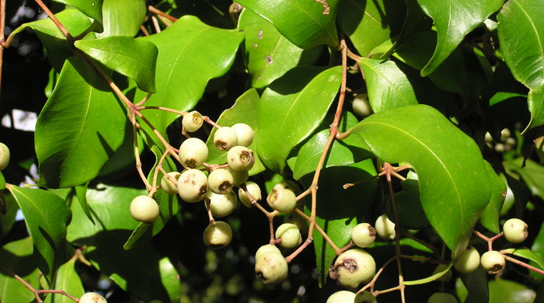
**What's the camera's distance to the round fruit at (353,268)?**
27.7 cm

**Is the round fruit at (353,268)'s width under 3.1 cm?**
yes

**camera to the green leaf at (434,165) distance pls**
27.1 cm

